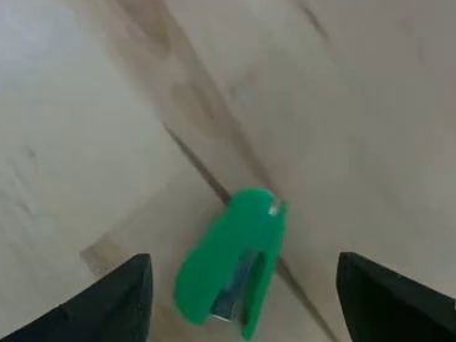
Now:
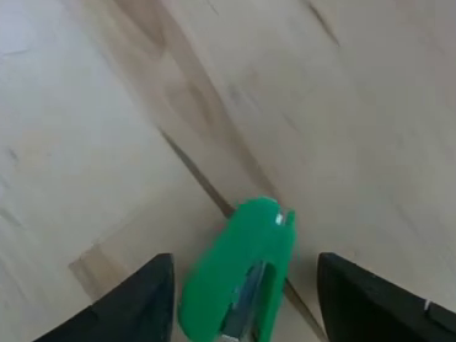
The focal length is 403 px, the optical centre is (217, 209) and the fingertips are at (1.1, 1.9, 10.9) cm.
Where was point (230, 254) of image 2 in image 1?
[227, 237]
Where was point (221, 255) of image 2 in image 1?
[219, 238]
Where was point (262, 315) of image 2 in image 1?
[251, 299]
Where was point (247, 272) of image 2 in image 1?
[239, 259]
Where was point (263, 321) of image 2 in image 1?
[252, 305]
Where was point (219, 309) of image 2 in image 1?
[211, 292]
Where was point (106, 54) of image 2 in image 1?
[114, 56]
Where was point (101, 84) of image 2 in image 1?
[110, 84]
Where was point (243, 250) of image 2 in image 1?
[237, 238]
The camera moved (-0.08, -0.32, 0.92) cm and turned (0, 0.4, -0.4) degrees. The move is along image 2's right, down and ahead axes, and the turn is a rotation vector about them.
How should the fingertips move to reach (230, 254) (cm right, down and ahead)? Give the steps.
Match in image 1: (227, 237)
Lens distortion: small
With the camera's turn undone = (227, 237) rotated by (0, -0.4, 0.4) degrees = (224, 237)
Disparity in y = 237 - 254 = -17 px
Pixels from centre = 237 - 209 = 28 px
Depth = (focal length · move down - pixels from centre · move ahead) / disparity = (403 · (-0.32) - 28 · 0.92) / (-17) = (-128.96 - 25.76) / (-17) = -154.72 / (-17) = 9.1 cm
Right of the camera = (x - centre x) · depth / focal length = (230 - 217) · 9.1 / 403 = 0.3 cm
Down from the camera = (y - centre y) · depth / focal length = (254 - 209) · 9.1 / 403 = 1.0 cm
Offset = (right, down, depth) - fingertips = (0.3, 1.0, 9.1) - (1.1, 1.9, 10.9) = (-0.8, -0.9, -1.8) cm
Would closing now pinch that exact spot? maybe
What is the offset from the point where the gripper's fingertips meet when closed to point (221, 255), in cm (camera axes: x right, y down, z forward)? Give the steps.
Match in image 1: (219, 238)
Lens distortion: small
With the camera's turn undone = (219, 238) rotated by (0, -0.4, 0.4) degrees = (216, 238)
Disparity in y = 238 - 255 = -17 px
Pixels from centre = 238 - 209 = 29 px
Depth = (focal length · move down - pixels from centre · move ahead) / disparity = (403 · (-0.32) - 29 · 0.92) / (-17) = (-128.96 - 26.68) / (-17) = -155.64 / (-17) = 9.2 cm
Right of the camera = (x - centre x) · depth / focal length = (221 - 217) · 9.2 / 403 = 0.1 cm
Down from the camera = (y - centre y) · depth / focal length = (255 - 209) · 9.2 / 403 = 1.1 cm
Offset = (right, down, depth) - fingertips = (0.1, 1.1, 9.2) - (1.1, 1.9, 10.9) = (-1.0, -0.8, -1.7) cm
Would closing now pinch that exact spot? maybe
